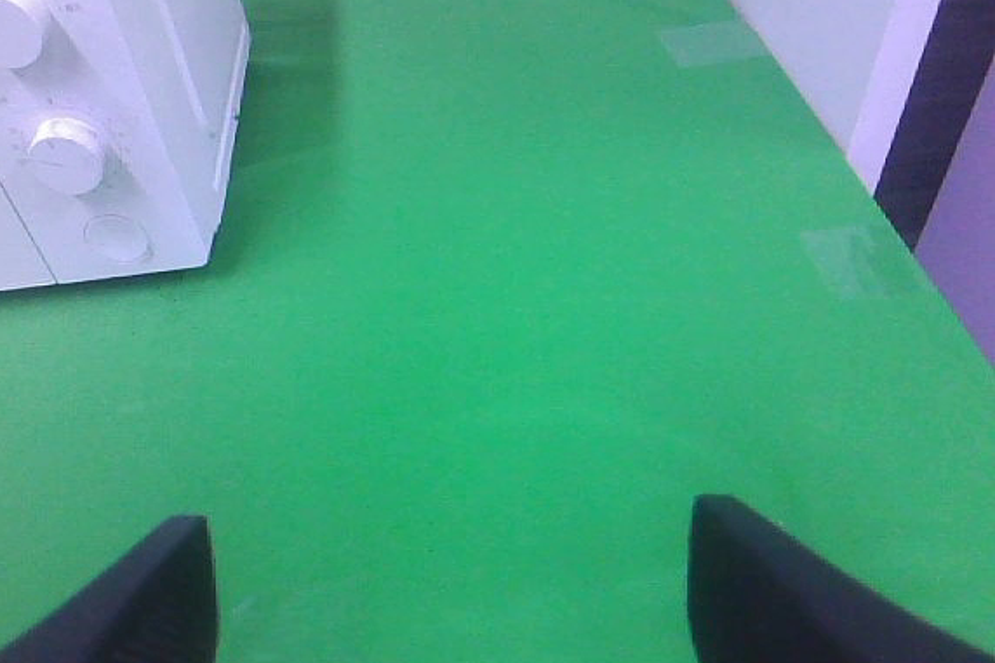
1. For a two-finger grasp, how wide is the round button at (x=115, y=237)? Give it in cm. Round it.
That'd be about 4 cm.
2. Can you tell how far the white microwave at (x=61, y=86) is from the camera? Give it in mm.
435 mm or so.
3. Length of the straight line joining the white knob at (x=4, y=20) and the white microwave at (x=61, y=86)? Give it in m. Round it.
I'd say 0.05 m.
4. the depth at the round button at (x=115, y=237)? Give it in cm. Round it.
Depth: 50 cm.
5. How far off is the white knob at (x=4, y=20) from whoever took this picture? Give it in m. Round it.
Roughly 0.39 m.
